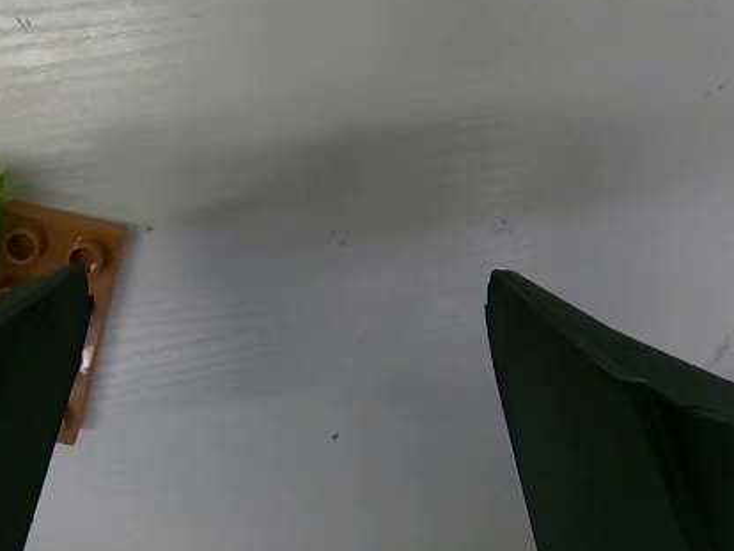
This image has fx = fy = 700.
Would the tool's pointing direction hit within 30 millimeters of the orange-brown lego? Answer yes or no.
No
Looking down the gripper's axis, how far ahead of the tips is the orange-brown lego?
Looks like 24 millimeters.
